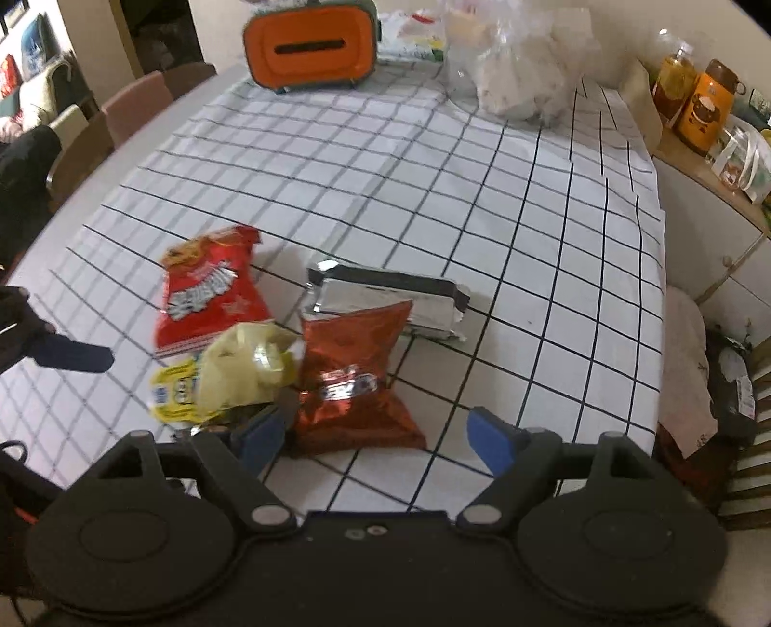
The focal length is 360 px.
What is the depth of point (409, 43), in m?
0.51
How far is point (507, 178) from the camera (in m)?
0.35
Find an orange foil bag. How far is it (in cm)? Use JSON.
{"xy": [349, 408], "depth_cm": 20.7}
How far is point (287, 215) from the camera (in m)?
0.33
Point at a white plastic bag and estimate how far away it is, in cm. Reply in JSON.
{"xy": [523, 57], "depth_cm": 31.0}
